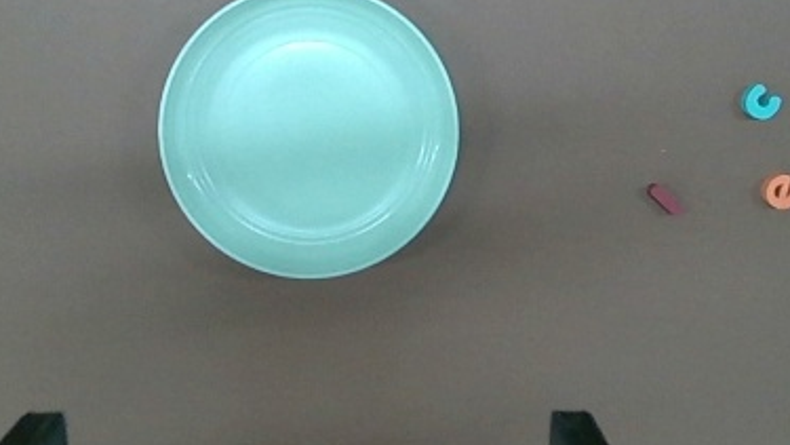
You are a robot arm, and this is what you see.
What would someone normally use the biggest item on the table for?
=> It is normally used for serving or eating food.
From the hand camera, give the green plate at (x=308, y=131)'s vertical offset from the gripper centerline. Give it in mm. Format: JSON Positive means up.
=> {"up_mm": 20}
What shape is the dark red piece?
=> A short, straight bar
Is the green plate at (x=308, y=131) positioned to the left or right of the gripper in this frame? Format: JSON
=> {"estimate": "left"}
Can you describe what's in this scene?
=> A shiny mint-green plate sits empty on a plain grayish-brown surface. Off to the right are three small pieces: a blue curved one that looks like a letter C, a dark red bar-shaped one, and an orange rounded one cut off by the edge of the photo. Two dark gripper tips show at the bottom.
